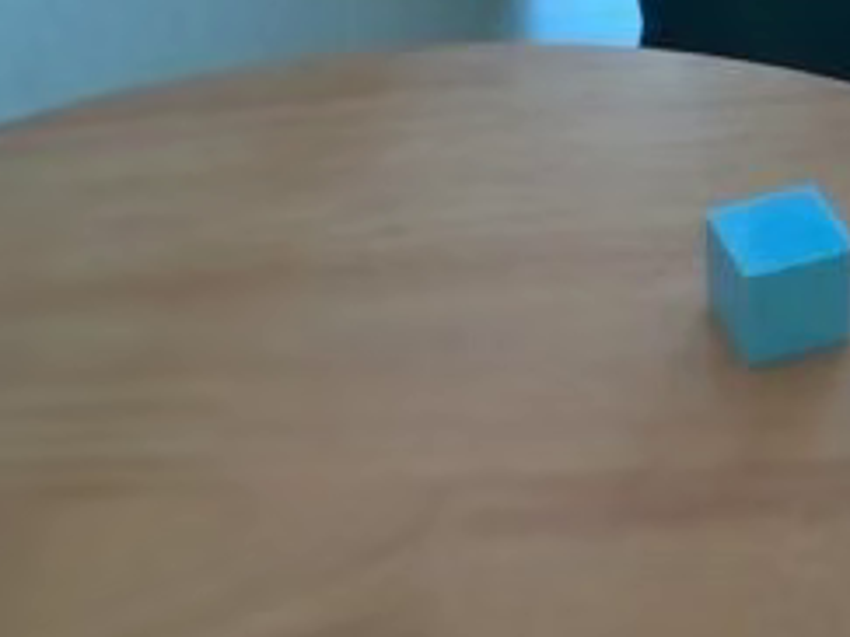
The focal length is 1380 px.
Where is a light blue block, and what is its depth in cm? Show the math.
Location: (778, 253)
Edges: (764, 198), (803, 354)
Size in pixels = √((803 − 764)² + (354 − 198)²) = 161 px
Actual size ≈ 4.2 cm
Distance = focal length × actual size ÷ size in pixels = 1380 × 4.2 ÷ 161 = 36.0 cm
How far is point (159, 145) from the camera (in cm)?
48.2
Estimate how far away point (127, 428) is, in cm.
37.3
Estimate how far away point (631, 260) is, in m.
0.398
